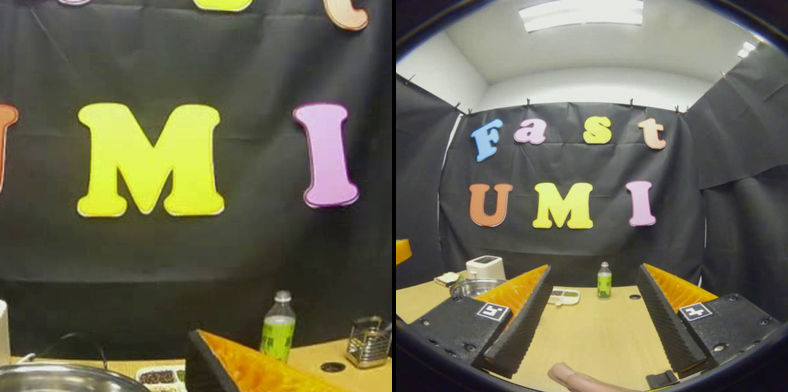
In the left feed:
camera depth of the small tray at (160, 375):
73.7 cm
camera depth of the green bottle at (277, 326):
71.8 cm
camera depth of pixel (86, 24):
93.4 cm
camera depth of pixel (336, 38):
107.5 cm
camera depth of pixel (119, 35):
95.7 cm
